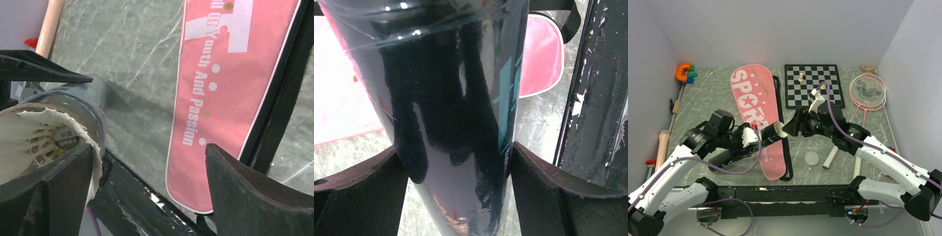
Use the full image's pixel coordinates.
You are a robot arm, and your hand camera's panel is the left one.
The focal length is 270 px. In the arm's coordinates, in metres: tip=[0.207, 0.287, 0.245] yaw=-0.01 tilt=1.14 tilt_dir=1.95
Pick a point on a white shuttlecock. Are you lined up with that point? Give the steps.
White shuttlecock: pixel (28, 143)
Going straight down, the gripper lands at: (273, 148)
Gap right in the picture ~ -0.054 m
Gap up in the picture ~ 0.001 m
Picture right, in the arm's axes = (cos(yaw), sin(yaw)) = (cos(-0.01), sin(-0.01)) = (1.000, -0.010)
Picture up, in the arm's axes = (-sin(yaw), cos(yaw)) = (0.010, 1.000)
Move = gap right * picture right + gap up * picture up = -0.054 * (1.000, -0.010) + 0.001 * (0.010, 1.000) = (-0.054, 0.002) m
Goal = tip + move = (0.207, 0.287) + (-0.054, 0.002) = (0.153, 0.289) m
Distance to move = sqrt((-0.054)**2 + 0.002**2) = 0.054 m
Lined up (within 0.02 m)? 0.054 >= 0.02, so no
